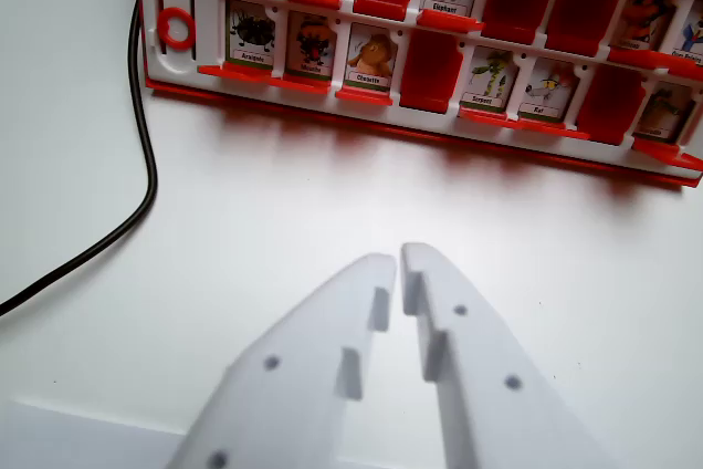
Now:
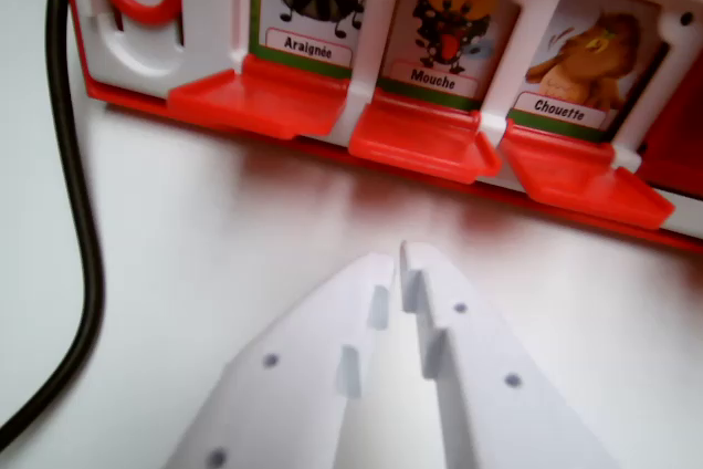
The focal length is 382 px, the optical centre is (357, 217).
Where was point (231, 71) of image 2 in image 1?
[218, 67]
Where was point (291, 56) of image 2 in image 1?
[245, 62]
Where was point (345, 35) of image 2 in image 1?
[269, 51]
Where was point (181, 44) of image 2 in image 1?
[194, 58]
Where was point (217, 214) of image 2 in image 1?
[212, 140]
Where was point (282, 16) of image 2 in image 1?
[240, 43]
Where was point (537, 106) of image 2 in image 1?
[358, 77]
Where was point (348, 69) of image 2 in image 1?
[271, 65]
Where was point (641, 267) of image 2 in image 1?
[424, 153]
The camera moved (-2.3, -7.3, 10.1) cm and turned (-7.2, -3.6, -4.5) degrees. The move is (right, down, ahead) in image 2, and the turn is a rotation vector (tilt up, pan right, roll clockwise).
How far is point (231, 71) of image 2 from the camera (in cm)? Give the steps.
Match in image 1: (218, 67)
Lens distortion: small
Without the rotation = (218, 67) rotated by (7.2, 3.6, 4.5) degrees = (252, 2)
Shift in y = 2 - 71 = -69 px
Pixels from centre = 2 - 217 = -215 px
Depth = (focal length * move down - pixels from centre * move ahead) / shift = (382 * (-7.3) - (-215) * 10.1) / (-69) = (-2788.6 - (-2171.5)) / (-69) = -617.1 / (-69) = 8.9 cm
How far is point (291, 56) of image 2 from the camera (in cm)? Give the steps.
Match in image 1: (245, 62)
Lens distortion: small
Without the rotation = (245, 62) rotated by (7.2, 3.6, 4.5) degrees = (279, -2)
Shift in y = -2 - 56 = -58 px
Pixels from centre = -2 - 217 = -219 px
Depth = (focal length * move down - pixels from centre * move ahead) / shift = (382 * (-7.3) - (-219) * 10.1) / (-58) = (-2788.6 - (-2211.9)) / (-58) = -576.7 / (-58) = 9.9 cm
